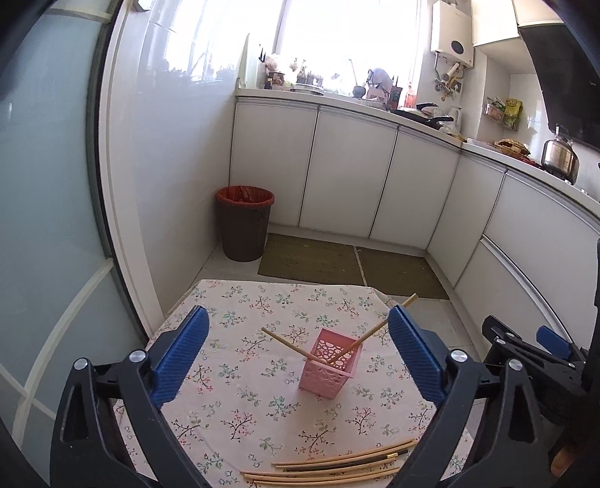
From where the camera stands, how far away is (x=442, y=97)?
1.246 m

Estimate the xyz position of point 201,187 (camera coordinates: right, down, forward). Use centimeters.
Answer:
(-38.8, -22.7, 83.1)

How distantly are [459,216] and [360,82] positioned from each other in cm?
116.0

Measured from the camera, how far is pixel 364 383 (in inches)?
14.51

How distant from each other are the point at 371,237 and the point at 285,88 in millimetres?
1128

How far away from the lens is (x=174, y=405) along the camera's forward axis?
0.880 ft

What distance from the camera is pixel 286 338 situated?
44.2 centimetres

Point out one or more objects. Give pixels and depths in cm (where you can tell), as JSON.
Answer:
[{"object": "pink perforated holder", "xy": [331, 363]}, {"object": "red liner", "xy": [253, 201]}, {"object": "floral tablecloth", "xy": [263, 405], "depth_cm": 31.0}]

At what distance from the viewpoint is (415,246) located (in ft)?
4.280

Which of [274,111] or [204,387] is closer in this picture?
[204,387]

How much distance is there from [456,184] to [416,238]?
40.9 cm

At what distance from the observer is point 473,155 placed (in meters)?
0.869

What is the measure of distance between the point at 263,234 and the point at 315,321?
2.140 ft

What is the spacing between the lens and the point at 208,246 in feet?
3.361

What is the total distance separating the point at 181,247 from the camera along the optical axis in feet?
2.467

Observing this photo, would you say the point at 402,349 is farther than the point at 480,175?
No

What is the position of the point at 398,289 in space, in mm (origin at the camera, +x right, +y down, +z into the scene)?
(483, 222, 1059)

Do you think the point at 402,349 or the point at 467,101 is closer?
the point at 402,349
